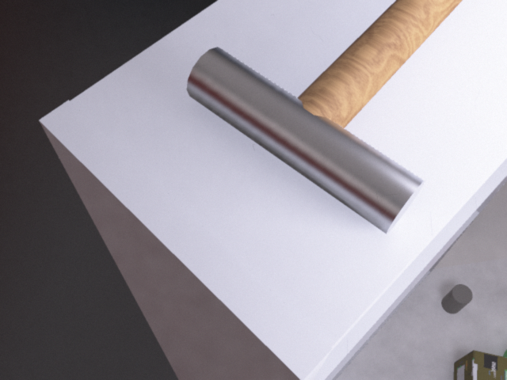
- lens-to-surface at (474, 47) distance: 28.9 cm
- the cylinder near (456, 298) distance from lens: 86.8 cm
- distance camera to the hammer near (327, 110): 23.7 cm
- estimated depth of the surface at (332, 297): 22.2 cm
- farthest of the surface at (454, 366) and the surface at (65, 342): the surface at (65, 342)
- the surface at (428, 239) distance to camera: 23.5 cm
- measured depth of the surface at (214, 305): 23.6 cm
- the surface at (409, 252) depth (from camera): 23.2 cm
